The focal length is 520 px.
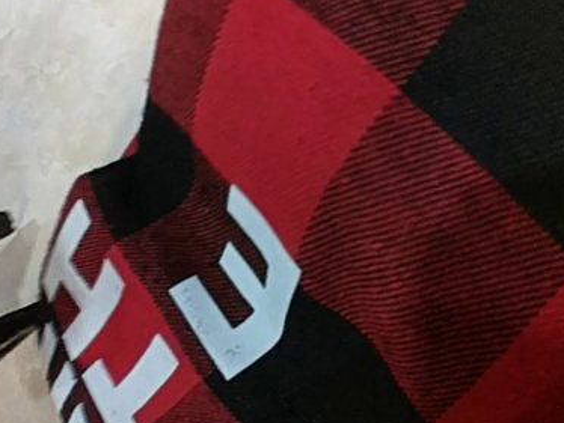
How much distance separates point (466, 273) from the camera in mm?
71

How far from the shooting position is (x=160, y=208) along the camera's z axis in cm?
11.9

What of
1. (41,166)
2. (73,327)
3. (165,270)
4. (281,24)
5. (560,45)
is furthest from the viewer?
(41,166)

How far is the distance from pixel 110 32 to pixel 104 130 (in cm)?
3.8

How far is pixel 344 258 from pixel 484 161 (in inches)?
1.11

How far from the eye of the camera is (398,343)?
0.261ft

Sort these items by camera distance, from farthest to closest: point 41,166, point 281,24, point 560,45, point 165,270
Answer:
1. point 41,166
2. point 165,270
3. point 281,24
4. point 560,45

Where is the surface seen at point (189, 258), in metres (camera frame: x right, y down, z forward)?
(-0.020, 0.010, 0.112)

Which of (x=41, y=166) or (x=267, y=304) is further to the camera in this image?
(x=41, y=166)

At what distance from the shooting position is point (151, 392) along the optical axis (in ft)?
0.39

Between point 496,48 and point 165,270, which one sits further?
point 165,270

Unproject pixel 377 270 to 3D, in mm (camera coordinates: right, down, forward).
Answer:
(15, 9, 80)

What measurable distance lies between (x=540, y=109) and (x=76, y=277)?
12.0cm

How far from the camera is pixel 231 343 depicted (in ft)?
0.34

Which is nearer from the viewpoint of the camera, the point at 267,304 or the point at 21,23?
the point at 267,304

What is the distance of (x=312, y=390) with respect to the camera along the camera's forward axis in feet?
0.30

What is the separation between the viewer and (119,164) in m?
0.13

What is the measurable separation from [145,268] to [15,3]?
0.18 meters

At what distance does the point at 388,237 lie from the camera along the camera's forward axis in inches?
3.08

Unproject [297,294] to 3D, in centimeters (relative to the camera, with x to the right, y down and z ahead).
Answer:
(0.3, 1.5, 9.3)

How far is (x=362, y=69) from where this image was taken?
0.261 feet

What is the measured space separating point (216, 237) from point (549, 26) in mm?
75

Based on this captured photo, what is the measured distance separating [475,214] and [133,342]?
8.9 cm
